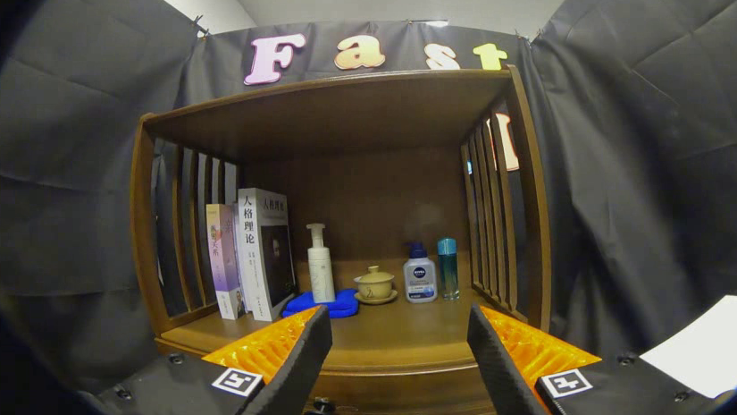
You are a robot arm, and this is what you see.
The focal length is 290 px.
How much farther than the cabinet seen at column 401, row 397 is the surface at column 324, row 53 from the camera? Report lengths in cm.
108.0
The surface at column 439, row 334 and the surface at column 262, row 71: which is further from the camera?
surface at column 262, row 71
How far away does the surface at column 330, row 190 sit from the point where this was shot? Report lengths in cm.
66.0
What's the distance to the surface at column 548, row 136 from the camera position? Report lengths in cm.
112.5
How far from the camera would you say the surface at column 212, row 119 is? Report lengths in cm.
38.1
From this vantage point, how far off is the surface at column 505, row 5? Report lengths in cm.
193.7
